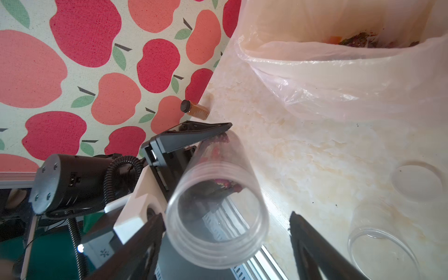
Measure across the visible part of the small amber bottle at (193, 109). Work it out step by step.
Actual size ≈ 11.3 cm
Endpoints: (180, 104), (208, 115)
Size in the image = √((208 - 180)² + (115 - 104)²) = 30 px
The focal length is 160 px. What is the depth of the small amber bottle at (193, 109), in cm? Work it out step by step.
Depth = focal length × actual size / size in the image = 160 × 11.3 / 30 = 60.3 cm
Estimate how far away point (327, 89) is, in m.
0.168
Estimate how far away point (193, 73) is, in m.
0.679
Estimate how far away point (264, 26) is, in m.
0.216
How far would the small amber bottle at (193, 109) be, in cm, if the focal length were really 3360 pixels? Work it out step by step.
Depth = focal length × actual size / size in the image = 3360 × 11.3 / 30 = 1265.6 cm
